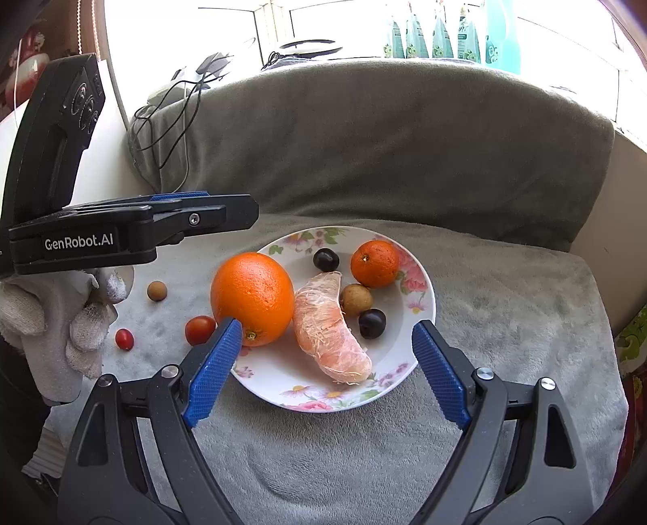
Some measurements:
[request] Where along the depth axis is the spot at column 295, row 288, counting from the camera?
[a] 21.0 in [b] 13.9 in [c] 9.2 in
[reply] c
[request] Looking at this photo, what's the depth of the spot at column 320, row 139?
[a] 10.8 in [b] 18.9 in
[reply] a
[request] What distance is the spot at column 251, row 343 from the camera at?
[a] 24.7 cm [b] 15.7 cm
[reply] b
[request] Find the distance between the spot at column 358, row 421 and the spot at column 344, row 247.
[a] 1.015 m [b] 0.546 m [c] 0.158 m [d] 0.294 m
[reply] c
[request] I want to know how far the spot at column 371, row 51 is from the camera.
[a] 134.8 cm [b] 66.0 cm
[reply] b
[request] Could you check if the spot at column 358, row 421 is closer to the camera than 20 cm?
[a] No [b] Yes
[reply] b
